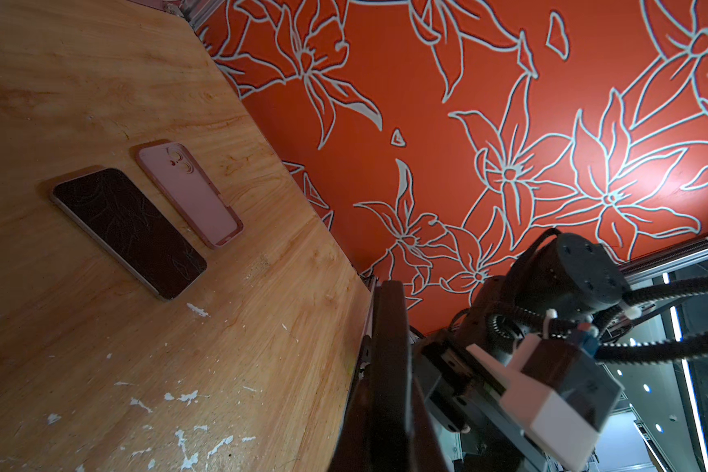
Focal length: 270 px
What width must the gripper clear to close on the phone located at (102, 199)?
7.0 cm
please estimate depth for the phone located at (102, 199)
29.4 cm
